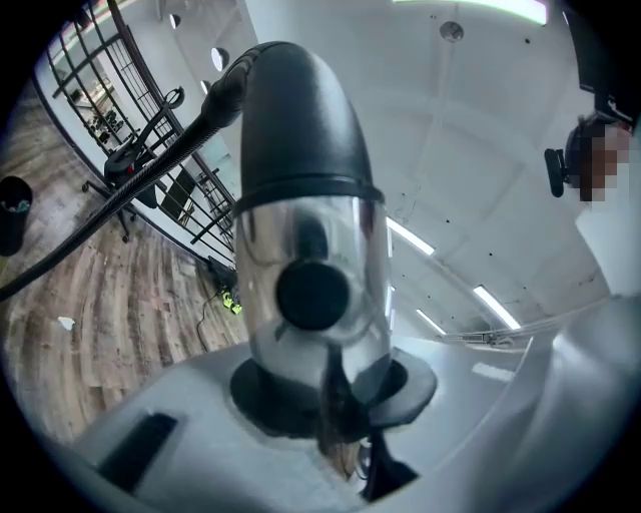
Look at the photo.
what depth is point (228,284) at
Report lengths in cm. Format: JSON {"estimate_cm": 195.8}
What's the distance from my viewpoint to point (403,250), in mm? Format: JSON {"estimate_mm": 3842}
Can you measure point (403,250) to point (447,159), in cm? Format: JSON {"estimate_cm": 253.9}
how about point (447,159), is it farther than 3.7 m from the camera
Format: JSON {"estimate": false}
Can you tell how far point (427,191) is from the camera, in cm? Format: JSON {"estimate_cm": 235.2}
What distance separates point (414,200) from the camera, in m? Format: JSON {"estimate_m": 2.692}
